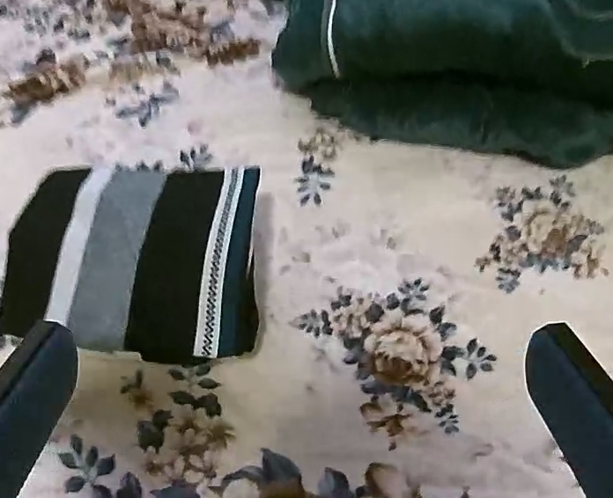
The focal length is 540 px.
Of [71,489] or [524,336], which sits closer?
[71,489]

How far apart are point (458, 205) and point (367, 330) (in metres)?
0.246

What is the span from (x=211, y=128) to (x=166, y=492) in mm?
534

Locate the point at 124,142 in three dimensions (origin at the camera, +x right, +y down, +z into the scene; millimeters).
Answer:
(-278, -157, 784)

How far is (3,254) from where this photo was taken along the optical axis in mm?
653

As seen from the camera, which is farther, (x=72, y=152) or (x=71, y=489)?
(x=72, y=152)

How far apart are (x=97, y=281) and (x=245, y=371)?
0.193 metres

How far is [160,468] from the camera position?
535mm

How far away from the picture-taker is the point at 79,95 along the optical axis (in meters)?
0.832

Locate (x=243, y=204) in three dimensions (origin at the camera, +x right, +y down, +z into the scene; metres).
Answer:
(-0.068, -0.048, 0.587)

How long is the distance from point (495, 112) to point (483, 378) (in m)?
0.393

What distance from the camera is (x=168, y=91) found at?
84.5 centimetres

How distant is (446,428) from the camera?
1.929ft

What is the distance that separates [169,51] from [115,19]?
16.2 cm

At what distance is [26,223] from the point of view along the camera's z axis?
0.579 m

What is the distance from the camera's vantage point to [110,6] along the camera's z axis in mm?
965

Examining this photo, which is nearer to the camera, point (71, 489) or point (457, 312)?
point (71, 489)

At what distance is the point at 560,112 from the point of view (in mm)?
743

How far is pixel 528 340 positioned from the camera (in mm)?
660

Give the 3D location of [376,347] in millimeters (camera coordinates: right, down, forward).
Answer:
(83, 119, 641)

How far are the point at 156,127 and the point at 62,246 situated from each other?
0.313 m
